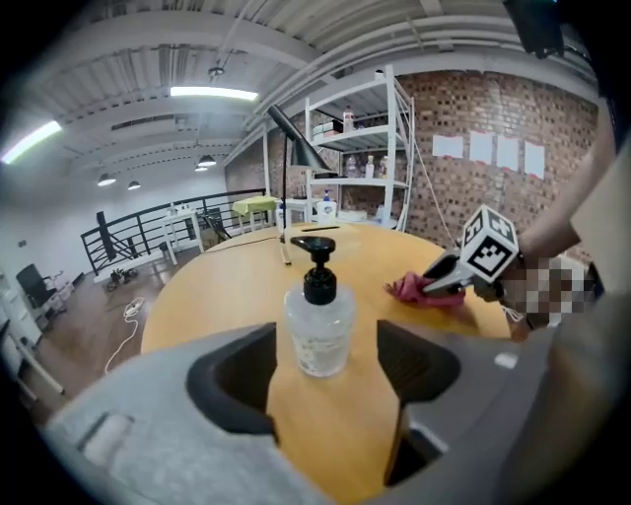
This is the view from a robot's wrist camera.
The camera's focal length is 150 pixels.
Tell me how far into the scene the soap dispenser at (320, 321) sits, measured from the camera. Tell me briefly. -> That's 0.113 m.
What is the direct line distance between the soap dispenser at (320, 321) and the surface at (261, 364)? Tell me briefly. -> Roughly 0.059 m in a straight line.
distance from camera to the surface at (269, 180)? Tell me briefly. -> That's 3.152 m.
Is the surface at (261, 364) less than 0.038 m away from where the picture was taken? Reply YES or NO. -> NO
